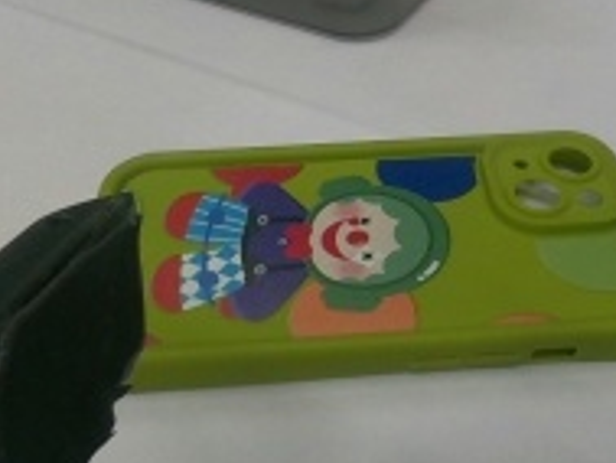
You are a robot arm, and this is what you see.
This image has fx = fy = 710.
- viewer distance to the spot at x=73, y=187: 22.9 cm
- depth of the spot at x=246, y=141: 23.9 cm
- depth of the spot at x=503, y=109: 24.1 cm
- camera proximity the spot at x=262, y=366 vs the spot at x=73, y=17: the spot at x=262, y=366
